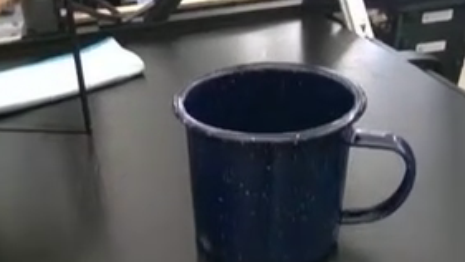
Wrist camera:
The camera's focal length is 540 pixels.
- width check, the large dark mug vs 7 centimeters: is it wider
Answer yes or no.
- Yes
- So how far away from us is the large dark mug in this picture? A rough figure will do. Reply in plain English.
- The large dark mug sits about 33 centimeters away.
